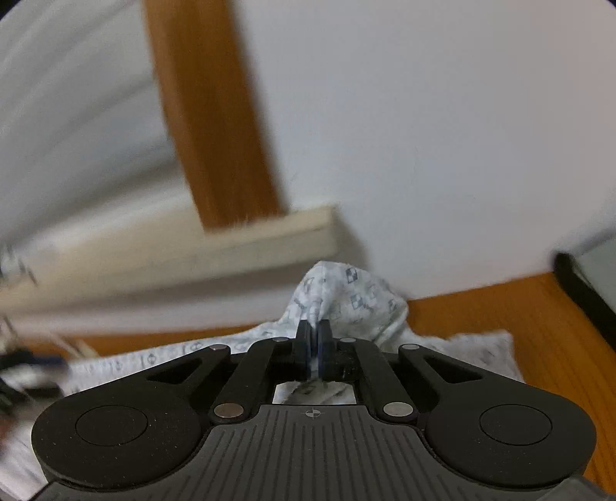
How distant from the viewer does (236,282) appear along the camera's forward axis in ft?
0.862

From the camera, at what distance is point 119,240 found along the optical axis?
201mm

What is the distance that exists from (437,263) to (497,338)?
3.83 inches

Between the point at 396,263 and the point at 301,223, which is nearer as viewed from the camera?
the point at 301,223

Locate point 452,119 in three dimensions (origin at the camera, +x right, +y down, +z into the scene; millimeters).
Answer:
(103, -105, 182)

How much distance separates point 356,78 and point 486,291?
214 mm

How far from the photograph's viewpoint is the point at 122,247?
0.199 meters

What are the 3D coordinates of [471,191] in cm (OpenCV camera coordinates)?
(13.1, -5.7, 21.3)

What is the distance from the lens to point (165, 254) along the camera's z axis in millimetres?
202

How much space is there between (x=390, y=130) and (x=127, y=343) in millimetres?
327

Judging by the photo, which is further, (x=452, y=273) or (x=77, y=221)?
(x=77, y=221)

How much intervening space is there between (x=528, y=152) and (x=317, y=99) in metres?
0.187

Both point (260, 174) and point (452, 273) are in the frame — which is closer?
point (260, 174)

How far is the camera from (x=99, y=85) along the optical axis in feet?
0.699

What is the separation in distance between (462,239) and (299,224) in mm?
147

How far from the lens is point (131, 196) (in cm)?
30.2

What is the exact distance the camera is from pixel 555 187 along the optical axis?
0.204m

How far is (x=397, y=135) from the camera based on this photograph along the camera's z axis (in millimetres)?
191

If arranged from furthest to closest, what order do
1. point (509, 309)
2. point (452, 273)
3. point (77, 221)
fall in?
point (77, 221) > point (452, 273) > point (509, 309)

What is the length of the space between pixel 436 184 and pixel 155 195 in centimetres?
30.0

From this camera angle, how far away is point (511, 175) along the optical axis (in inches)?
7.99

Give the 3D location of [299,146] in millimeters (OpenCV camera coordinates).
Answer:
(-12, -81, 196)

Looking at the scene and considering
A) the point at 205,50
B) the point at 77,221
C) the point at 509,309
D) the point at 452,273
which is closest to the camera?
the point at 205,50
